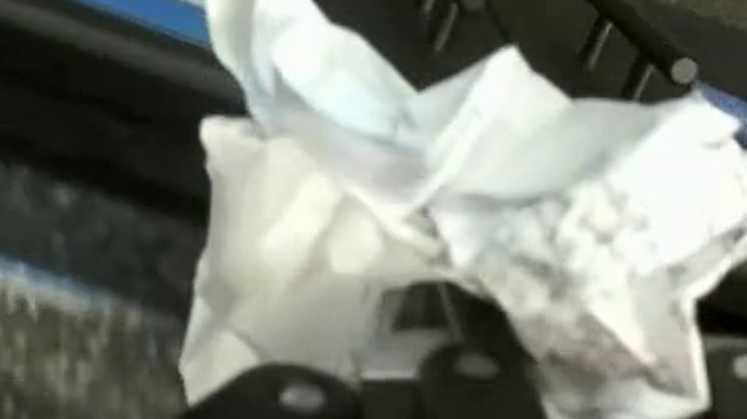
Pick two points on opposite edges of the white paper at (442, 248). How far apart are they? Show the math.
True size: about 6.7 cm
Edge pixels: (206, 156), (701, 349)
Size in pixels = sqrt((701 - 206)^2 + (349 - 156)^2) = 531 px
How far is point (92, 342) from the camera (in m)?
0.174
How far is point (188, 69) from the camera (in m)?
0.349
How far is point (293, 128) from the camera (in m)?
0.157
